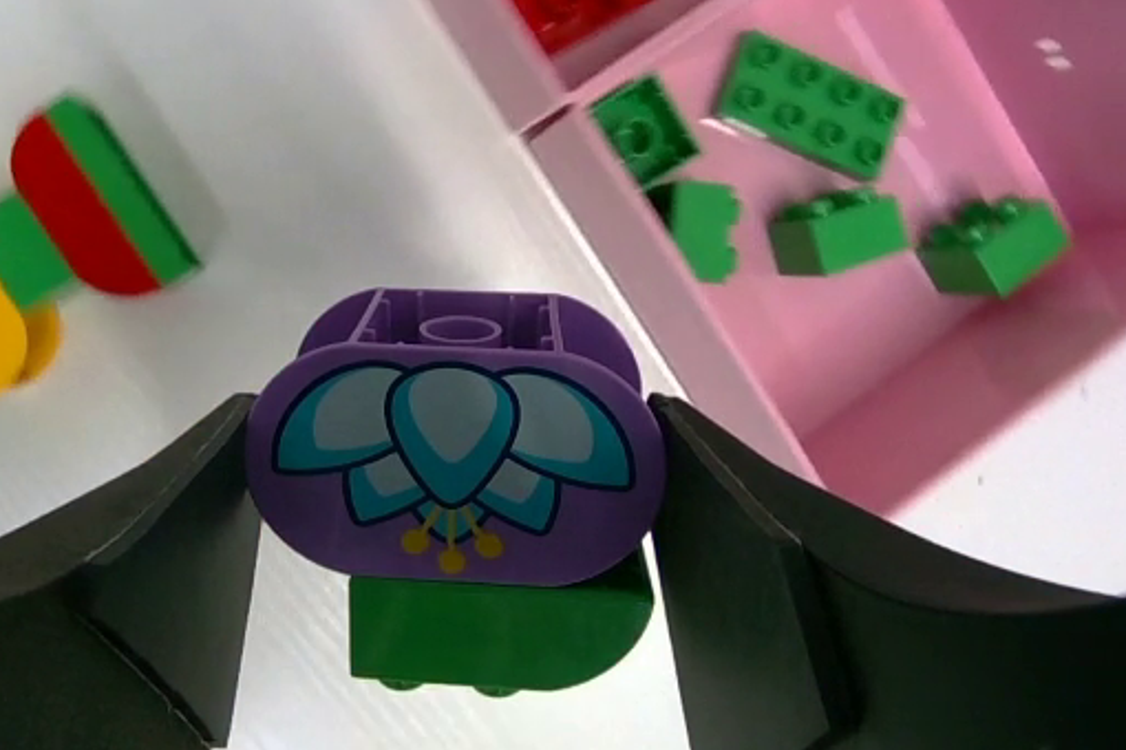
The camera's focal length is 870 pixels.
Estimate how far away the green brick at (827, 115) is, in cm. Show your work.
True size ≈ 6.3 cm
Edges: (732, 71), (890, 144)
Size in the image = sqrt((890 - 732)^2 + (144 - 71)^2) = 174 px
Distance = focal length * true size / size in the image = 870 * 6.3 / 174 = 31.5 cm
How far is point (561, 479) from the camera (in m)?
0.126
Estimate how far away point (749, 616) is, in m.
0.094
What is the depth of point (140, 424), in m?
0.286
